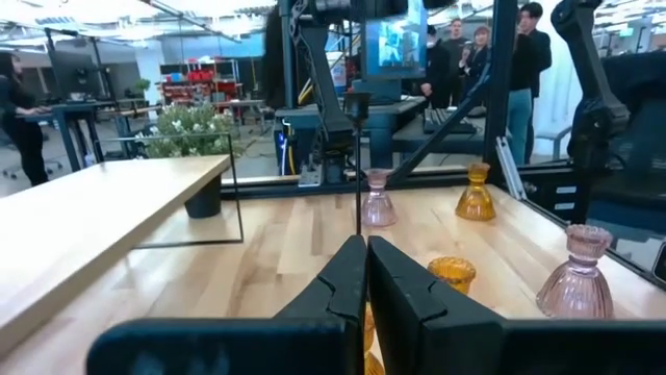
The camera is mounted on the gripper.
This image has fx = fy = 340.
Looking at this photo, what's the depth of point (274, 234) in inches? 22.2
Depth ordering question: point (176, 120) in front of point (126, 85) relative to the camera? yes
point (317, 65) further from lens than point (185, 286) yes
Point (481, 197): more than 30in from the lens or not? no
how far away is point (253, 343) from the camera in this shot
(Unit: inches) 1.4
